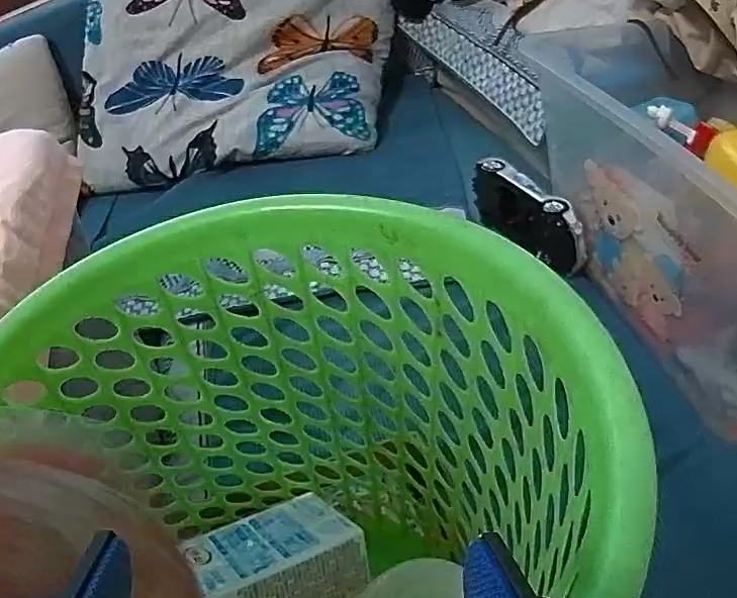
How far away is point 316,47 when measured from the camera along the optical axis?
1.064 metres

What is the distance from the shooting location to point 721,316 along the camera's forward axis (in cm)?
45.0

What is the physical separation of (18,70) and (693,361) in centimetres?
120.8

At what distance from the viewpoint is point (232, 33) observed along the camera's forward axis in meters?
1.035

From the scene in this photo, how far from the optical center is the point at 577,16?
0.729 metres

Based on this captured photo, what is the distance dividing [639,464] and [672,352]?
432 mm

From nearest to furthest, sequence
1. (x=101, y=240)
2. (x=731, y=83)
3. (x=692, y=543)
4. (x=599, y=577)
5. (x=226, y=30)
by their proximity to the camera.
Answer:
(x=599, y=577) → (x=692, y=543) → (x=731, y=83) → (x=101, y=240) → (x=226, y=30)

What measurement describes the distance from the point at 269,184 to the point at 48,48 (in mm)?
583

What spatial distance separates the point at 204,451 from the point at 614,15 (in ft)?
2.267

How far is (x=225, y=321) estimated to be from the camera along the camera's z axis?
11.88 inches

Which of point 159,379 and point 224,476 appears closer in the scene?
point 159,379

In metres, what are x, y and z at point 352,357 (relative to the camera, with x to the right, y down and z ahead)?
(-0.008, 0.030, 0.318)

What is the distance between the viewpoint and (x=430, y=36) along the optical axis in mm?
1068

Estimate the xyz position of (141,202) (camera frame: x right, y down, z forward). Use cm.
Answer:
(-38.4, -17.3, 101.1)

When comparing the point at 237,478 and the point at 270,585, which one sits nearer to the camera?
the point at 270,585

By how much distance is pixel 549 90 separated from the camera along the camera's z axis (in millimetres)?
611

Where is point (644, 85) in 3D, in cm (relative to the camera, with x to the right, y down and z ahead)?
(32.7, -25.8, 65.4)

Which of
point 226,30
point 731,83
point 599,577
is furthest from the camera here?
point 226,30

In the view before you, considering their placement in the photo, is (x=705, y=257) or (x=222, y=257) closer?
(x=222, y=257)

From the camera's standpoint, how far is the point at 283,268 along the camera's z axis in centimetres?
29.8

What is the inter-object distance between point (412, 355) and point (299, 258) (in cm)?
7.0

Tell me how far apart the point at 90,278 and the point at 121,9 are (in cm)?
96.5

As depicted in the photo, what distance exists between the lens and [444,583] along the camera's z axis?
27.6 centimetres
